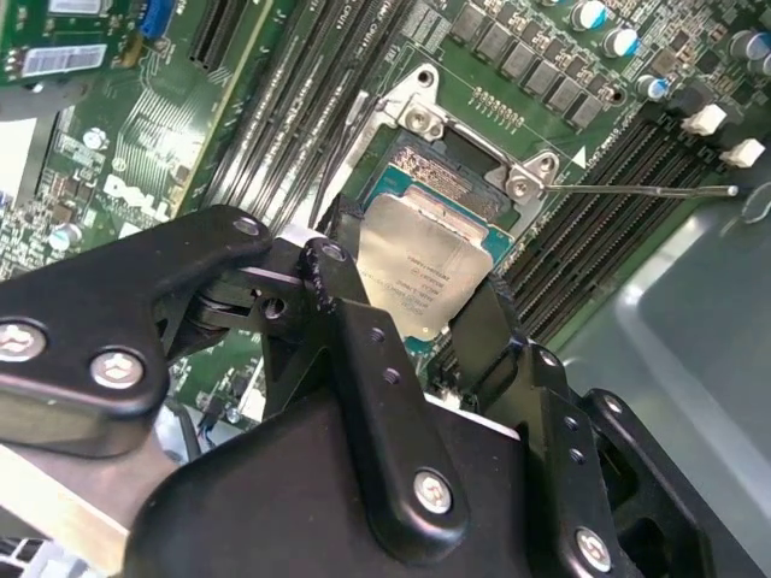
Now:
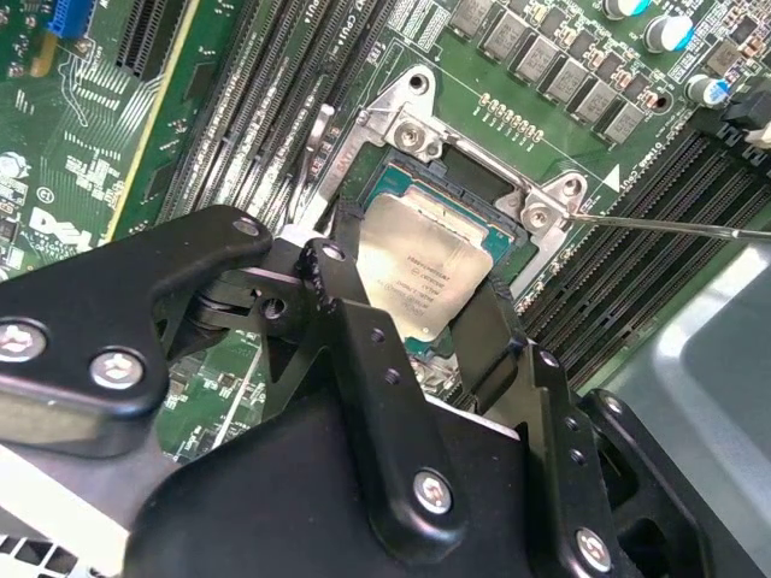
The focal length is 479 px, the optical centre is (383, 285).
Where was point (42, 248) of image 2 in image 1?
[112, 209]
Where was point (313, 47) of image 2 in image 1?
[343, 48]
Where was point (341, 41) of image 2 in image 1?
[365, 43]
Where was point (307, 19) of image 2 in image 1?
[339, 26]
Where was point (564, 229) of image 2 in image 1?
[541, 198]
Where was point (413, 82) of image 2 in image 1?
[421, 77]
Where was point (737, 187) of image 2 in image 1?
[679, 165]
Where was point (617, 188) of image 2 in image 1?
[583, 165]
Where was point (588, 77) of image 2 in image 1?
[559, 75]
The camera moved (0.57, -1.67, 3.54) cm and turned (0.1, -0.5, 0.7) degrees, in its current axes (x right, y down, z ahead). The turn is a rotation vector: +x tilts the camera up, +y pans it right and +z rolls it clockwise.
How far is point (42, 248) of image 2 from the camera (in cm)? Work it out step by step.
Match in image 1: (112, 209)
Lens distortion: small
Corrected for the turn = (112, 209) rotated by (-0.1, 0.5, -0.7) degrees = (117, 213)
Disparity in x = 117 - 42 = 75 px
Pixels from centre = 117 - 383 = -266 px
Depth = (focal length * move right - pixels from centre * move ahead) / disparity = (479 * 0.57 - (-266) * 3.54) / 75 = (273.03 - (-941.64)) / 75 = 1214.67 / 75 = 16.2 cm
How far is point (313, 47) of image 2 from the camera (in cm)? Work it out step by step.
Match in image 1: (343, 48)
Lens distortion: small
Corrected for the turn = (343, 48) rotated by (-0.1, 0.5, -0.7) degrees = (344, 50)
Disparity in x = 344 - 313 = 31 px
Pixels from centre = 344 - 383 = -39 px
Depth = (focal length * move right - pixels from centre * move ahead) / disparity = (479 * 0.57 - (-39) * 3.54) / 31 = (273.03 - (-138.06)) / 31 = 411.09 / 31 = 13.3 cm
